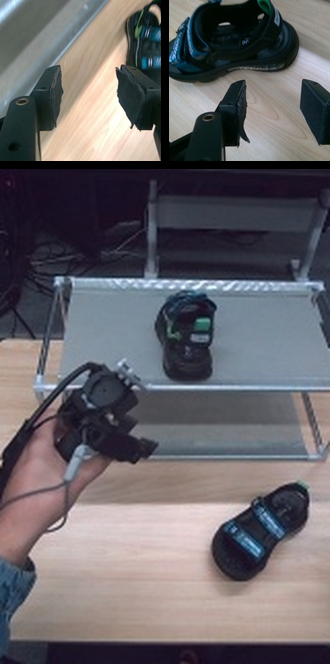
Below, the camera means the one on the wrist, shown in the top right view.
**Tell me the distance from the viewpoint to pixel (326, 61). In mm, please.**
~185 millimetres.

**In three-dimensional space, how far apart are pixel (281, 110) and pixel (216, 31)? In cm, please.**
~14.4 centimetres.

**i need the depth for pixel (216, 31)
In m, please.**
~0.217 metres.

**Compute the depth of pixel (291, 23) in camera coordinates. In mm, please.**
~215 millimetres.

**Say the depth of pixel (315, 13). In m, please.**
~0.208 metres.

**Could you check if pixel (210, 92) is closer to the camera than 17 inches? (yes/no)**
Yes.

